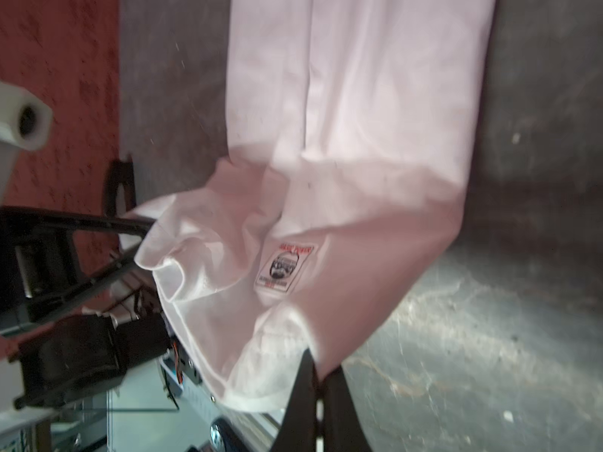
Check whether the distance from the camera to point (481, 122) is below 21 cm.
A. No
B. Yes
B

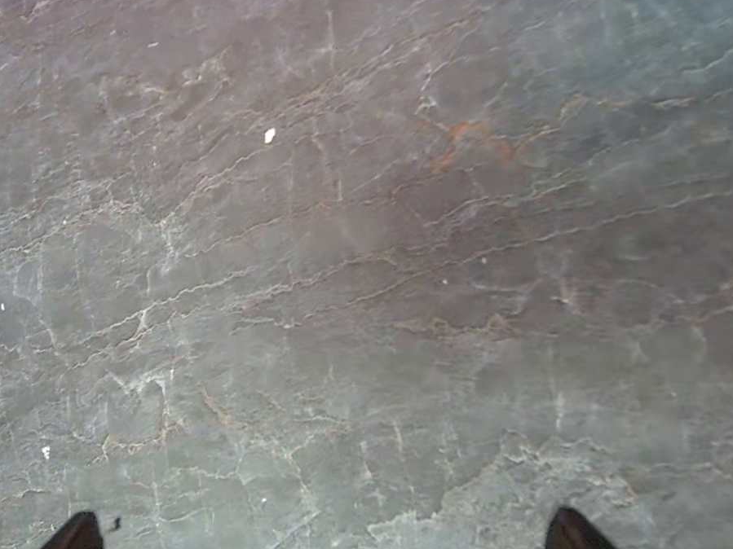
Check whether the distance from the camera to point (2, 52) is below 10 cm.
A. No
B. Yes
A

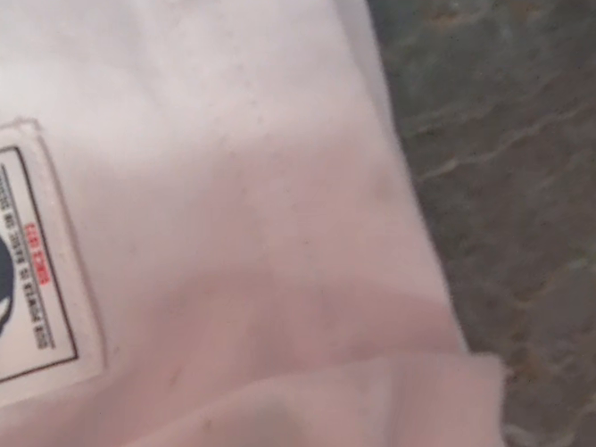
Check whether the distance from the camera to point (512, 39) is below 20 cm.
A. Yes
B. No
A

